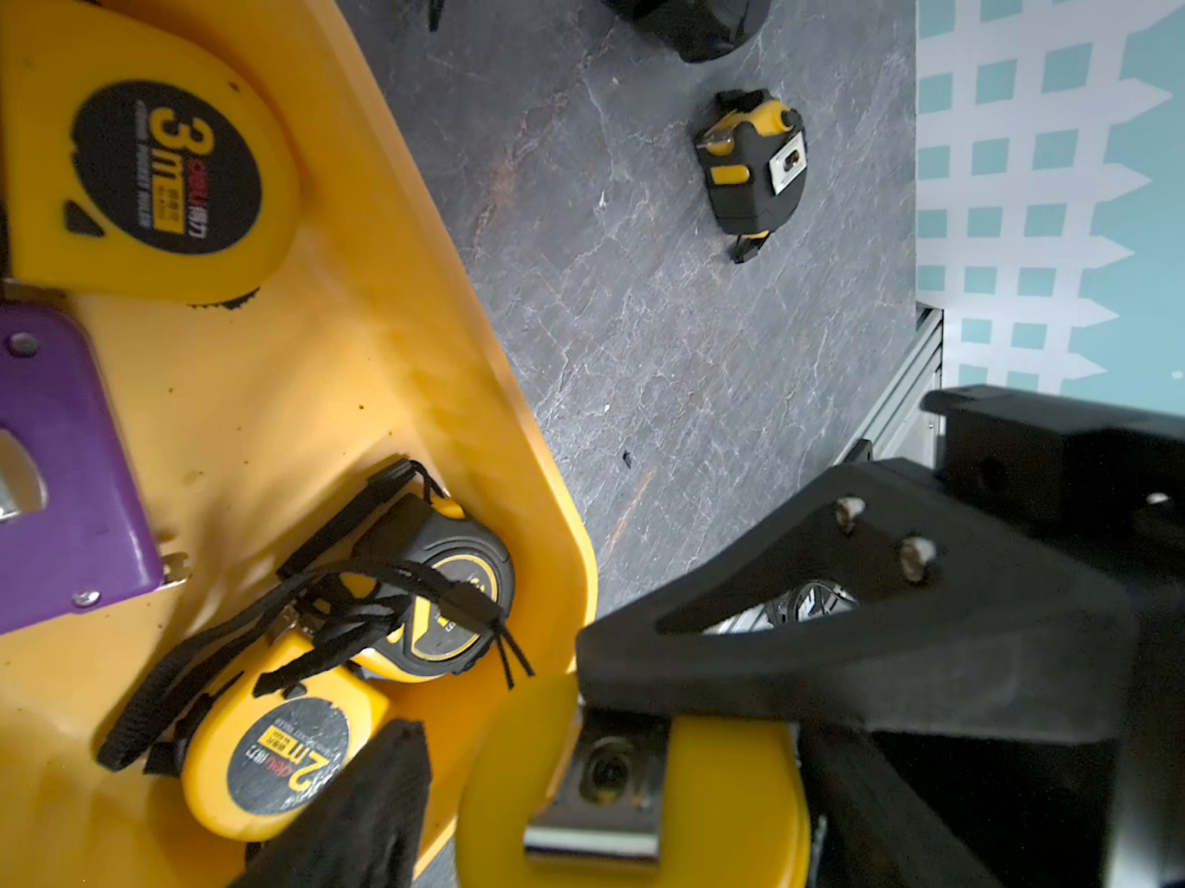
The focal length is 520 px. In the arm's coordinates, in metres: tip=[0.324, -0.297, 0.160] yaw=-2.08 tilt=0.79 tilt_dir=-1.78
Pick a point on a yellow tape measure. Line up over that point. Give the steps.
Yellow tape measure: at (723, 819)
Where the gripper would land: (599, 753)
Gap right in the picture ≈ -0.001 m
Gap up in the picture ≈ 0.008 m (measured parallel to the ground, though from here the point appears below the landing spot)
Picture right, in the arm's axes = (cos(yaw), sin(yaw)) = (cos(-2.08), sin(-2.08)) = (-0.487, -0.873)
Picture up, in the arm's axes = (-sin(yaw), cos(yaw)) = (0.873, -0.487)
Move = gap right · picture right + gap up · picture up = -0.001 · (-0.487, -0.873) + 0.008 · (0.873, -0.487) = (0.007, -0.003) m
Goal = tip + move = (0.324, -0.297) + (0.007, -0.003) = (0.331, -0.300) m
Distance to move = √(0.007² + (-0.003)²) = 0.008 m
Lined up before the move (within 0.02 m)? 0.008 < 0.02, so yes
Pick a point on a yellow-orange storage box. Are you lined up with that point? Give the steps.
Yellow-orange storage box: at (496, 423)
Where the gripper would land: (599, 753)
Gap right in the picture ≈ 0.044 m (measured parallel to the ground, though from here the point appears left of the landing spot)
Gap up in the picture ≈ 0.038 m
Picture right, in the arm's axes = (cos(yaw), sin(yaw)) = (cos(-2.08), sin(-2.08)) = (-0.487, -0.873)
Picture up, in the arm's axes = (-sin(yaw), cos(yaw)) = (0.873, -0.487)
Move = gap right · picture right + gap up · picture up = 0.044 · (-0.487, -0.873) + 0.038 · (0.873, -0.487) = (0.012, -0.057) m
Goal = tip + move = (0.324, -0.297) + (0.012, -0.057) = (0.336, -0.354) m
Distance to move = √(0.012² + (-0.057)²) = 0.058 m
Lined up (within 0.02 m)? 0.058 ≥ 0.02, so no
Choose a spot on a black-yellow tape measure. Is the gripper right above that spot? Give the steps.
Black-yellow tape measure: at (751, 172)
Where the gripper would land: (599, 753)
Gap right in the picture ≈ 0.211 m
Gap up in the picture ≈ 0.139 m
Picture right, in the arm's axes = (cos(yaw), sin(yaw)) = (cos(-2.08), sin(-2.08)) = (-0.487, -0.873)
Picture up, in the arm's axes = (-sin(yaw), cos(yaw)) = (0.873, -0.487)
Move = gap right · picture right + gap up · picture up = 0.211 · (-0.487, -0.873) + 0.139 · (0.873, -0.487) = (0.019, -0.252) m
Goal = tip + move = (0.324, -0.297) + (0.019, -0.252) = (0.343, -0.549) m
Distance to move = √(0.019² + (-0.252)²) = 0.253 m
Lined up (within 0.02 m)? 0.253 ≥ 0.02, so no
